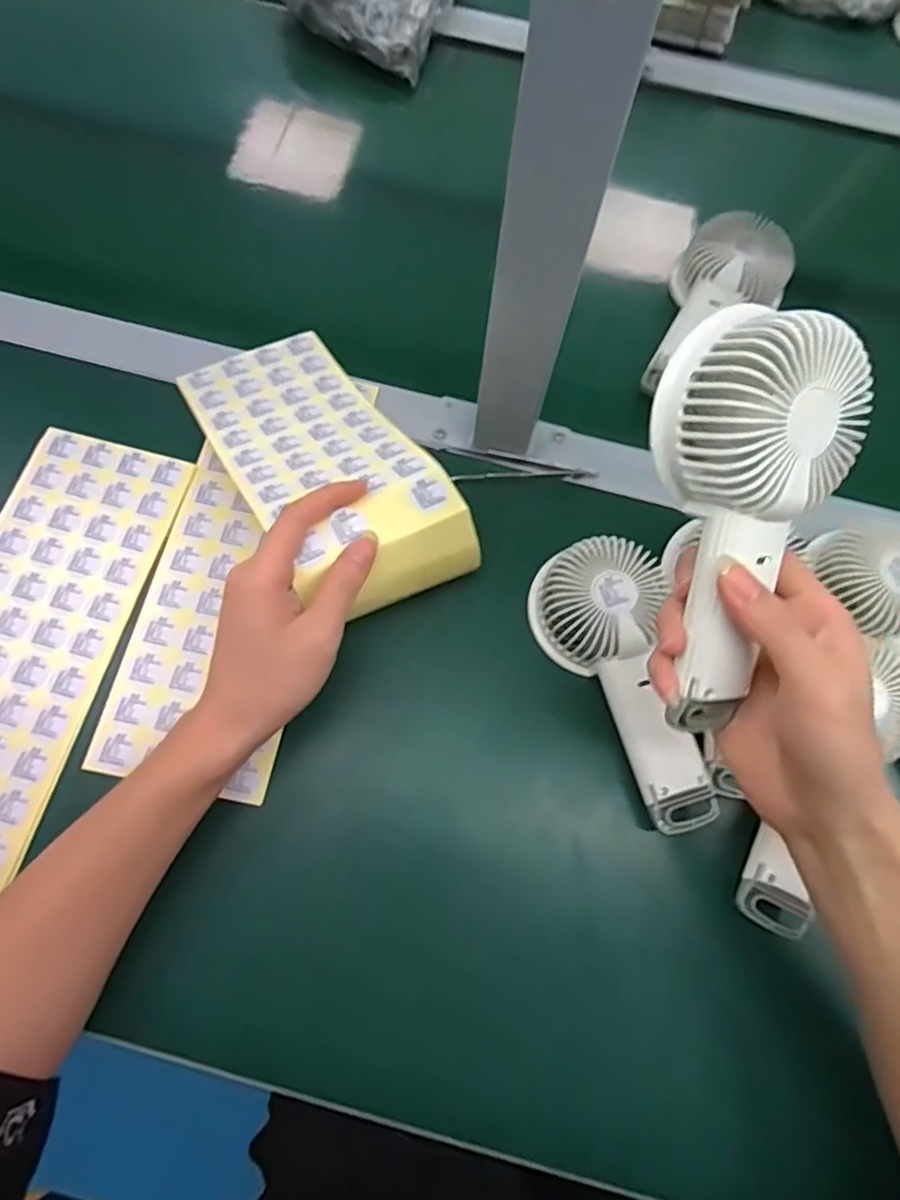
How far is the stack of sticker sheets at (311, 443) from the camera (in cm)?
41.4
